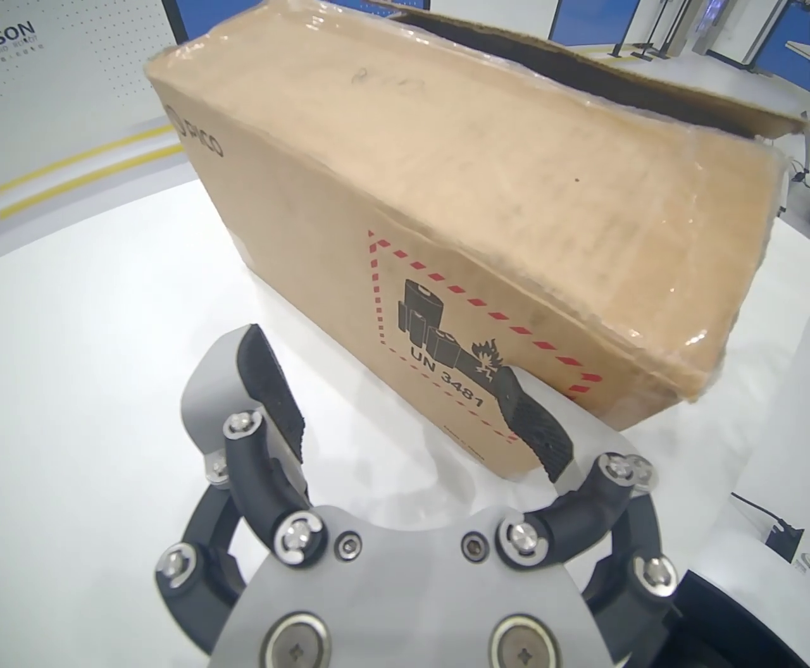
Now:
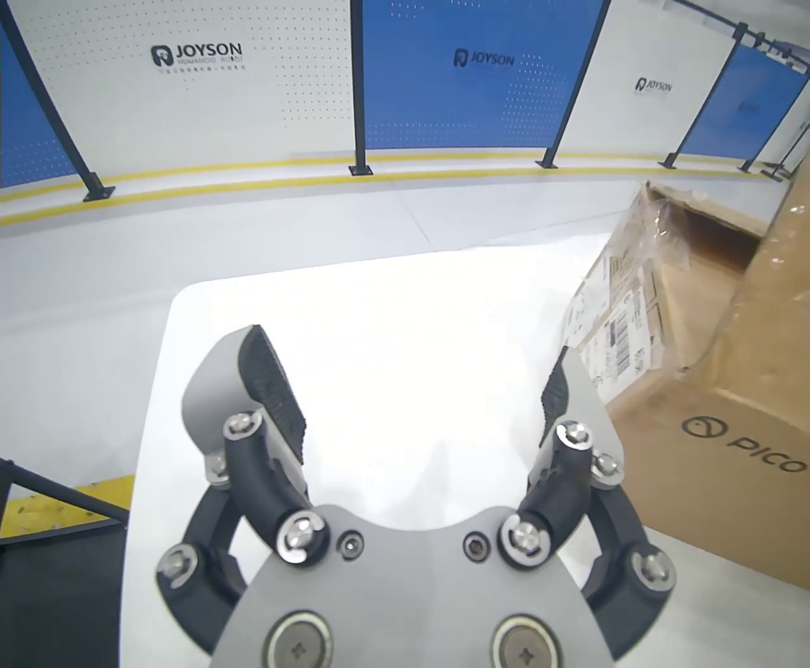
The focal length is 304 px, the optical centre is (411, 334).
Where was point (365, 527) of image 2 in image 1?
on the gripper
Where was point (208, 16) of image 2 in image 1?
out of view
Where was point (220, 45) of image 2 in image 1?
[8, 30]
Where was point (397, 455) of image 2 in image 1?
[165, 372]
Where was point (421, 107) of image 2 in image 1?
hidden
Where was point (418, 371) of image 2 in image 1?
[195, 289]
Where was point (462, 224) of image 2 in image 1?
hidden
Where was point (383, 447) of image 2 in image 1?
[150, 370]
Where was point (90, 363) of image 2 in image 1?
out of view
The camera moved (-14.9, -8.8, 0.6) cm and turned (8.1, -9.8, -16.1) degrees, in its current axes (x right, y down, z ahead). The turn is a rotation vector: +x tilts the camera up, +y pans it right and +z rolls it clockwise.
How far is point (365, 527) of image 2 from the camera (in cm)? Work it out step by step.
Match in image 1: it moves with the camera, so can't triangulate
Depth by eye ~ 6.1 cm
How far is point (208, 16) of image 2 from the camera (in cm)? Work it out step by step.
Match in image 1: out of view, so can't triangulate
Depth by eye ~ 119.4 cm
